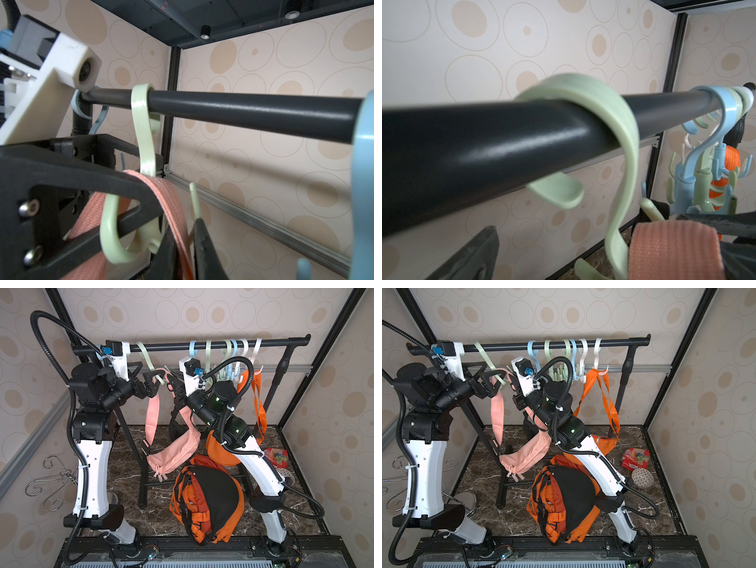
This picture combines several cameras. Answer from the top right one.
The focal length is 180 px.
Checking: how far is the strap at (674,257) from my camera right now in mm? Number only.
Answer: 72
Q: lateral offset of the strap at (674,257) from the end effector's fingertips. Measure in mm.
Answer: right: 34
